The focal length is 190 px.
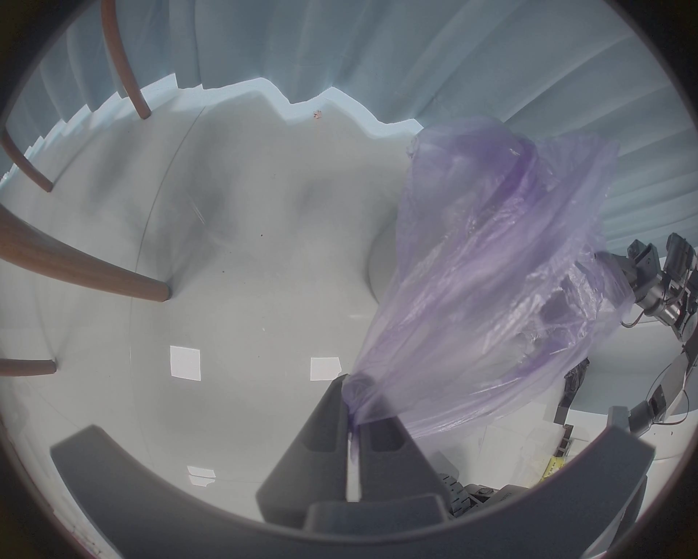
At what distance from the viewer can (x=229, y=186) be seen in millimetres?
253

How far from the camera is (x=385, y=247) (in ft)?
1.070

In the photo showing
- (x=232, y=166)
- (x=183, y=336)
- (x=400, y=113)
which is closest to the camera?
(x=183, y=336)

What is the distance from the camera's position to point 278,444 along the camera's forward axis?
0.220 m

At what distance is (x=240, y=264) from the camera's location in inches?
9.80

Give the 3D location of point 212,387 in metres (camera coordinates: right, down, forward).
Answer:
(-0.190, 0.151, 0.207)

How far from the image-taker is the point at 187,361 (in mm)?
200

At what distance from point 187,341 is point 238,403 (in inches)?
4.42

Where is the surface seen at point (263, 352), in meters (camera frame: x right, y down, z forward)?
(-0.120, 0.103, 0.242)

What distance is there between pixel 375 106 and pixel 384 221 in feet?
0.892

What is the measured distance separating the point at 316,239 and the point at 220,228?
0.148 metres

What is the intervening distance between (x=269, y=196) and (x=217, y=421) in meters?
0.351

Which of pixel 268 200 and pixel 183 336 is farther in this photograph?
pixel 268 200

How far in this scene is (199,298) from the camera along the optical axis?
221 mm

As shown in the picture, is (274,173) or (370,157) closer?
(274,173)

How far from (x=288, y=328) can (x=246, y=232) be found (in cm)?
15.5

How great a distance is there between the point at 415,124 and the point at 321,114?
259 millimetres

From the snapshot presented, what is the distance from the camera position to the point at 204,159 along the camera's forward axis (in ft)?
0.787

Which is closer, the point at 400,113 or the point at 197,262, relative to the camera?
the point at 197,262

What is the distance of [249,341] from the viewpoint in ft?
0.782

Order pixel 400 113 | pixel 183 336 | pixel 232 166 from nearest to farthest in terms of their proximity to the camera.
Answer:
pixel 183 336 < pixel 232 166 < pixel 400 113

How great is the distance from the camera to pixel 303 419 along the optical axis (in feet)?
0.791

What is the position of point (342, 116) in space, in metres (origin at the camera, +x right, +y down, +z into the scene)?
(-0.013, -0.367, 0.342)
